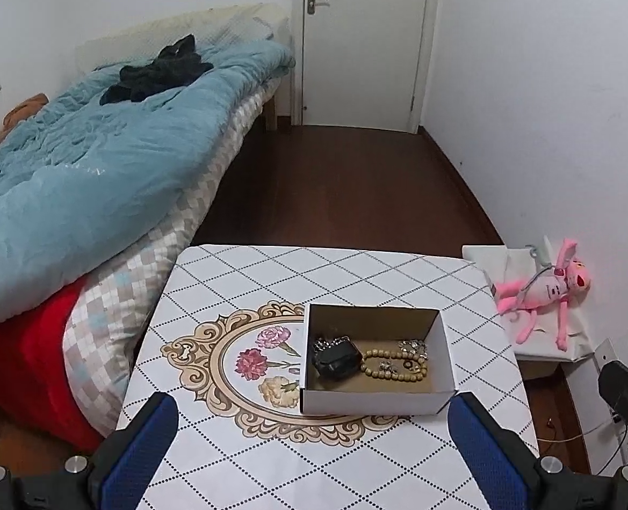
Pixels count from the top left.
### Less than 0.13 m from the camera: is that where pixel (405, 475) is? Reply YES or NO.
NO.

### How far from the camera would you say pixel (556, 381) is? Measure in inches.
Around 31.1 in.

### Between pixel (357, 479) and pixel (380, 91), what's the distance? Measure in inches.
Around 92.2 in.

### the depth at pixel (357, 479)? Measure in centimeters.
Around 30.3 cm.

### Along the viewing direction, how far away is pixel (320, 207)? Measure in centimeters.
Around 149.9 cm.

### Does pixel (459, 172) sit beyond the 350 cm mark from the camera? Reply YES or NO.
NO.

